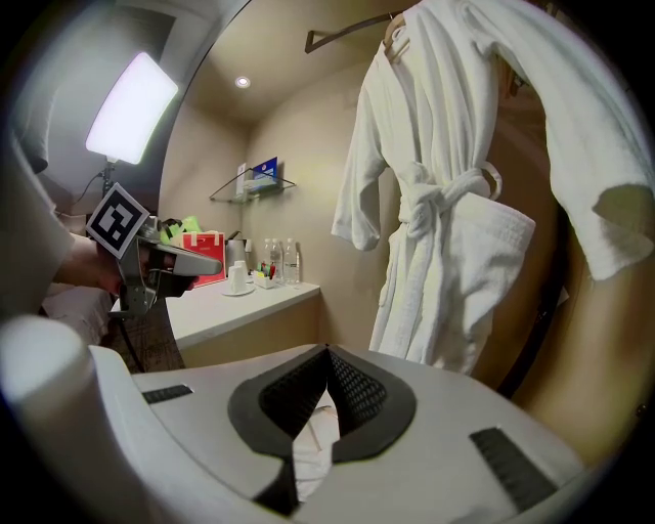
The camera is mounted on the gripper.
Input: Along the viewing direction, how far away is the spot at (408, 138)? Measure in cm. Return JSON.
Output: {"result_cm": 21.1}
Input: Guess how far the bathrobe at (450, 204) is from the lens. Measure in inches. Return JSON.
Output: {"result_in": 6.1}
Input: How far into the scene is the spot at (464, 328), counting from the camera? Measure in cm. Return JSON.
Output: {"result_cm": 15.1}
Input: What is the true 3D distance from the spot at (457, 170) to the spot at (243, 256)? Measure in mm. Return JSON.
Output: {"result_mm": 1027}
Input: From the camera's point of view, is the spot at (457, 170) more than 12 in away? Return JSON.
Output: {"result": false}
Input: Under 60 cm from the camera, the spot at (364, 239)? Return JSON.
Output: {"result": true}
